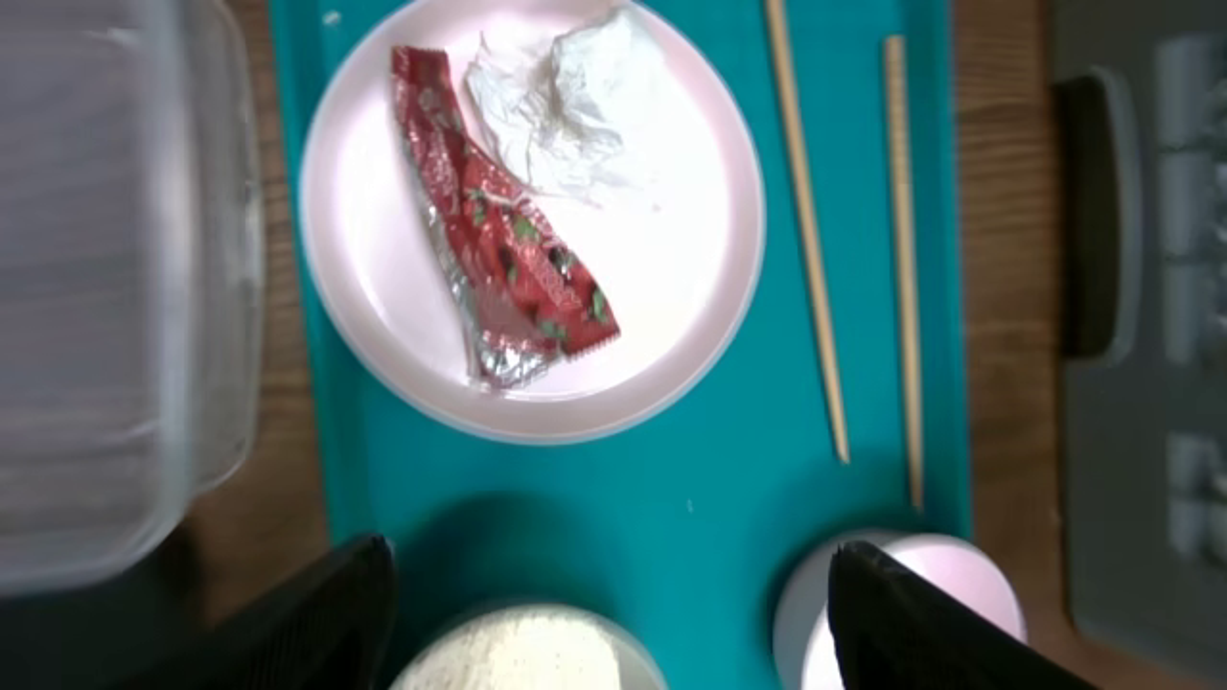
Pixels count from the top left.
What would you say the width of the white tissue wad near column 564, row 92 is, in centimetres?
about 7.2 centimetres
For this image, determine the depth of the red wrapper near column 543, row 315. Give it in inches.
about 10.0 inches
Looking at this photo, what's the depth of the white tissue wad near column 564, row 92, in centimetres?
about 23.4 centimetres
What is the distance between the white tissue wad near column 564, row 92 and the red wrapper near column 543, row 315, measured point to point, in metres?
about 0.085 metres
